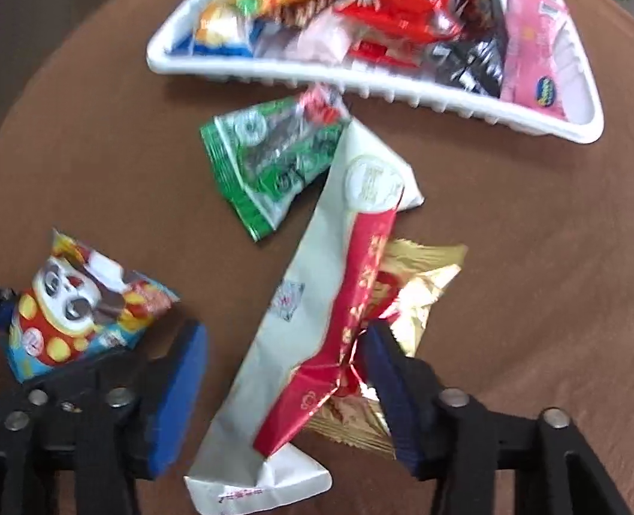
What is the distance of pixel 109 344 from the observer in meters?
0.13

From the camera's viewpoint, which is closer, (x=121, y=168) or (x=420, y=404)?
(x=420, y=404)

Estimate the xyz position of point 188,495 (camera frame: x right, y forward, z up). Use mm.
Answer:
(-59, 143, -117)

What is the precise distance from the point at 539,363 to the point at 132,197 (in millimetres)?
241

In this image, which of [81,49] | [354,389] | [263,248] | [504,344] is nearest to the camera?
[354,389]

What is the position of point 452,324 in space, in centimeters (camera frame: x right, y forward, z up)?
(6.2, 15.8, -3.1)

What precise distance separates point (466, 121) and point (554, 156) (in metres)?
0.06

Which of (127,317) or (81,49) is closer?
(127,317)

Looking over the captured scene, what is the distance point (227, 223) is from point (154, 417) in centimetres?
13.0

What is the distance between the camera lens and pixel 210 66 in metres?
0.18

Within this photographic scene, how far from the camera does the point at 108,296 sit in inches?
5.23

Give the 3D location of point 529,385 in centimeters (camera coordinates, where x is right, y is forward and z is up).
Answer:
(10.1, 14.4, -6.1)

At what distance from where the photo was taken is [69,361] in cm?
12.2

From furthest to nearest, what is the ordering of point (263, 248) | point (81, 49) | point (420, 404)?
point (81, 49), point (263, 248), point (420, 404)

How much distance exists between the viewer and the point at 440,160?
0.18 m

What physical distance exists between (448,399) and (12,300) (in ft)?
0.63

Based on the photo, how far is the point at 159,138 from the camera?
0.21m

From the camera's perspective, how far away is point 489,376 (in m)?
0.15

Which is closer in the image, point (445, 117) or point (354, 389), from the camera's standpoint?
point (354, 389)

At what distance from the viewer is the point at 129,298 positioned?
137 millimetres

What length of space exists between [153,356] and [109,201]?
104mm

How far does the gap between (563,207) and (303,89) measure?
0.550 ft

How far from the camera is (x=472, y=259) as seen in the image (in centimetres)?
16.6
